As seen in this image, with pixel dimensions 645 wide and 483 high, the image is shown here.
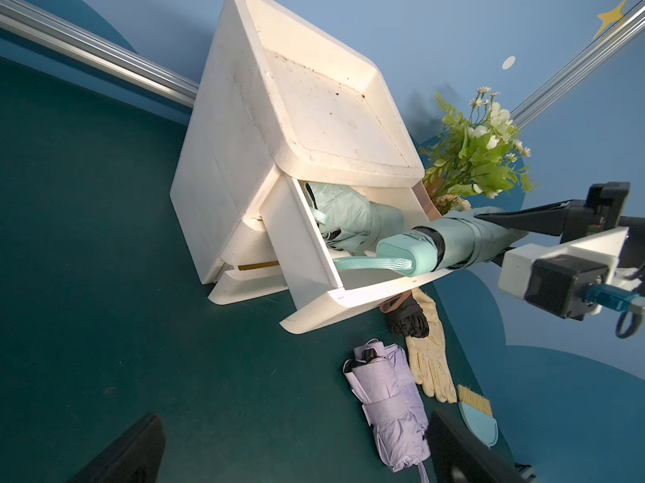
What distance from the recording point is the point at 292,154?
0.741 ft

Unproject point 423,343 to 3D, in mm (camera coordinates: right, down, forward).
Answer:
(216, 210, 602)

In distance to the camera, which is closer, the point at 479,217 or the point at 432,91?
the point at 479,217

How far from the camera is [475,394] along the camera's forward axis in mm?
635

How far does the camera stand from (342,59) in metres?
0.390

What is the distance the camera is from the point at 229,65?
0.268 m

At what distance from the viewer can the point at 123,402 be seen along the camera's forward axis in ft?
0.848

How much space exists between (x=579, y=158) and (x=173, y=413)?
34.90 inches

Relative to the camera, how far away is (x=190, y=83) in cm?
45.8

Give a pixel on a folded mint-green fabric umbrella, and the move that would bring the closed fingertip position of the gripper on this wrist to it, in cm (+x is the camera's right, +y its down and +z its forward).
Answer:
[463, 240], offset (13.2, -5.5, 15.9)

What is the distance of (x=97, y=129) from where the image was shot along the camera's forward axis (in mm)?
392

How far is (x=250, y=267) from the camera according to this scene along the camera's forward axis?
352mm

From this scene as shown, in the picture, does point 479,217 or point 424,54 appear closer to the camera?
point 479,217

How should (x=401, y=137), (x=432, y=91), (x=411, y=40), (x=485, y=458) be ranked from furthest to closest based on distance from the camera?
(x=432, y=91) → (x=411, y=40) → (x=401, y=137) → (x=485, y=458)

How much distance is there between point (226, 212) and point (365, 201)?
162mm

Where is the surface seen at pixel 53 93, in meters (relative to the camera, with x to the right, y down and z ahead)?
(-0.401, -0.207, 0.377)

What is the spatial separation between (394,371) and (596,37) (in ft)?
2.621

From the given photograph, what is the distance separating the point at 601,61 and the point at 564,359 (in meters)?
0.609
